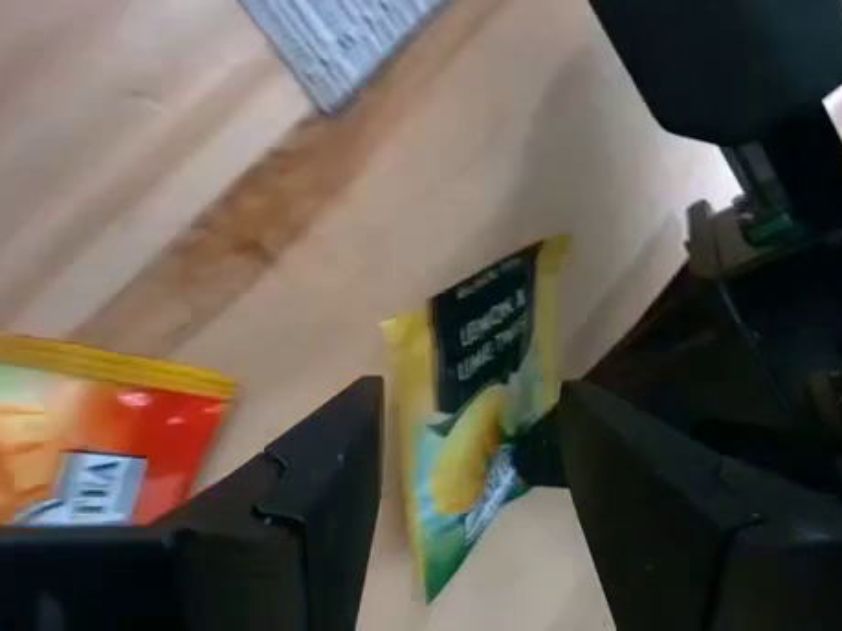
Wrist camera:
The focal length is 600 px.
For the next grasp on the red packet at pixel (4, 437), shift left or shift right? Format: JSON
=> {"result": "left"}
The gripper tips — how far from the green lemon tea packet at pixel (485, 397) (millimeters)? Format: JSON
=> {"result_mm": 26}
